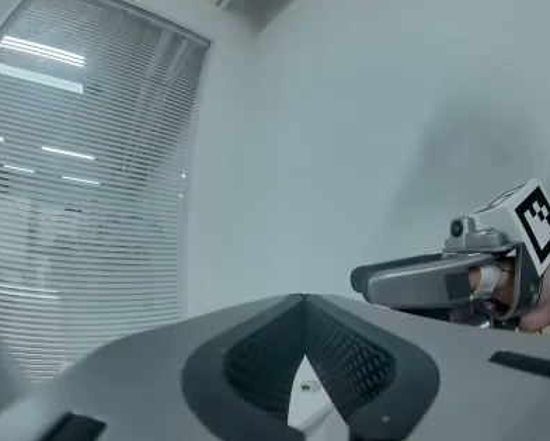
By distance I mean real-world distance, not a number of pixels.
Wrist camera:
(1) Find the distance between the spot at pixel (352, 246) and the spot at pixel (206, 80). Round it. Use a full sentence.
Solution: A straight line from the spot at pixel (352, 246) to the spot at pixel (206, 80) would be 47 inches long.
(2) How distant is the spot at pixel (389, 42) from the spot at pixel (256, 295)? Round it. Use a full sentence.
Solution: Going straight from the spot at pixel (256, 295) to the spot at pixel (389, 42) covers 47 inches.
(3) between the spot at pixel (143, 266) and the spot at pixel (389, 42) which is further from camera
Use a full sentence.
Solution: Given the spot at pixel (143, 266) and the spot at pixel (389, 42), the farther one from the lens is the spot at pixel (143, 266).
(4) How far away from the viewer does the spot at pixel (352, 246) sit? Round it. Use a full sentence.
Solution: The spot at pixel (352, 246) appears at a camera distance of 25 inches.
